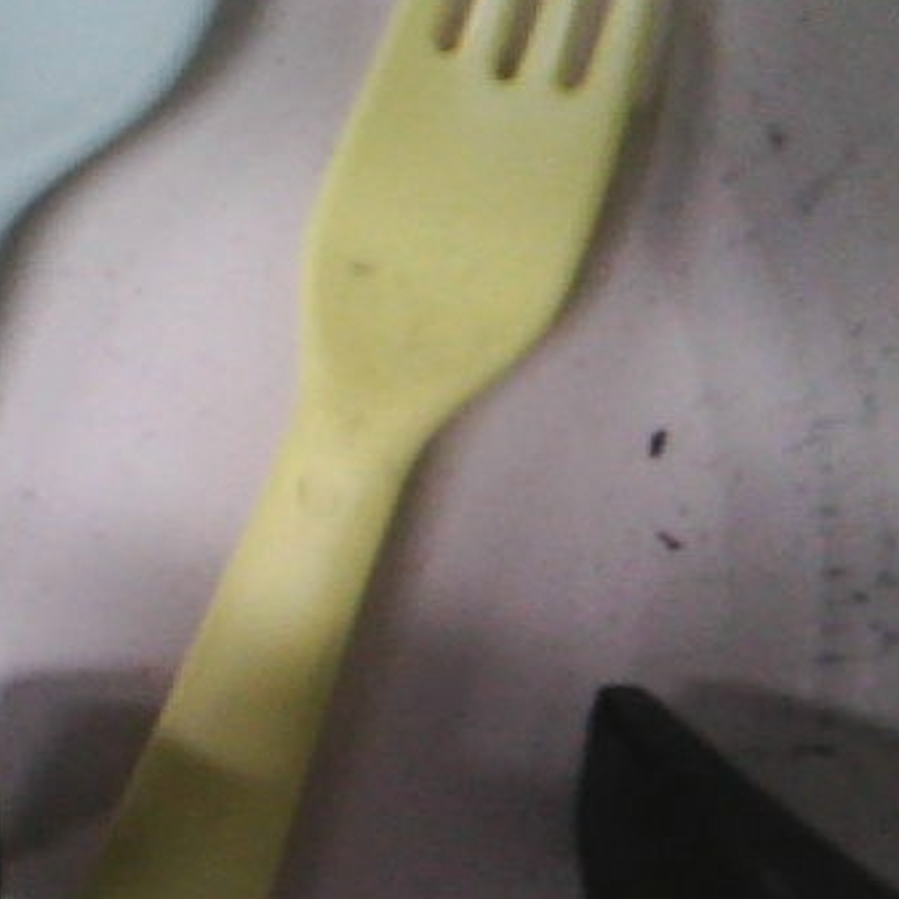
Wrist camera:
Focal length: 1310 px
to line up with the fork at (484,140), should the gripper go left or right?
Right.
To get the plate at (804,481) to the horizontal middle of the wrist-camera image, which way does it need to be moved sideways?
Left.
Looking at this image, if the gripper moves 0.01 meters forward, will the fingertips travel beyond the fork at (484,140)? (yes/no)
No.
